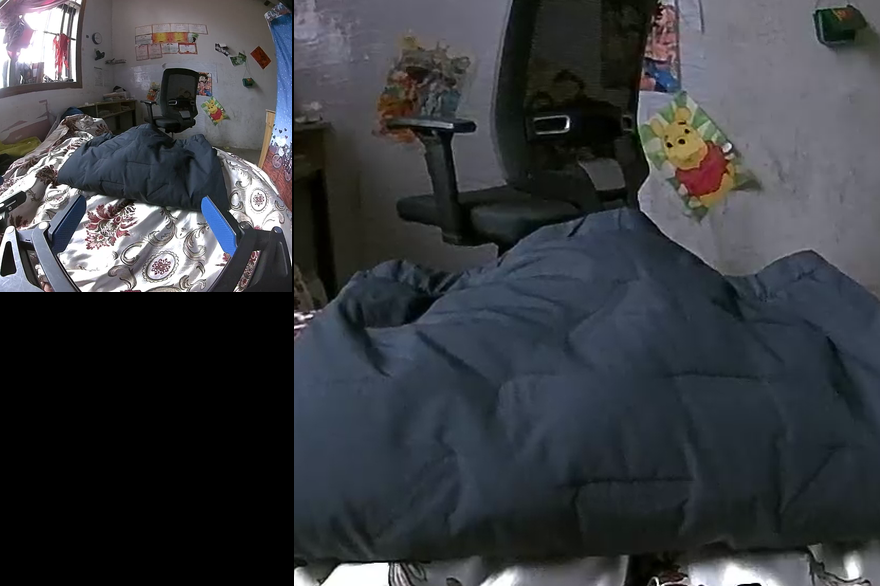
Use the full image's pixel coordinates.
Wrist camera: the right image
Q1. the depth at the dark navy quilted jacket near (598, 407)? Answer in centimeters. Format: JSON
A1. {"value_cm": 35.1}

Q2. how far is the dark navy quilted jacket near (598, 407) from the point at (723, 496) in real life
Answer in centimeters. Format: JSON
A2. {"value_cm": 8.8}

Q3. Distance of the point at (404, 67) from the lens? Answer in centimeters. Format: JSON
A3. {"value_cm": 201.8}

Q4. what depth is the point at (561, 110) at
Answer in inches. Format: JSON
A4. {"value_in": 52.1}

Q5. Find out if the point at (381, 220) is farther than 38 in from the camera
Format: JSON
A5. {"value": true}

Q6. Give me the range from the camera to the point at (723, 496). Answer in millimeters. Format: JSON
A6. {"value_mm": 348}

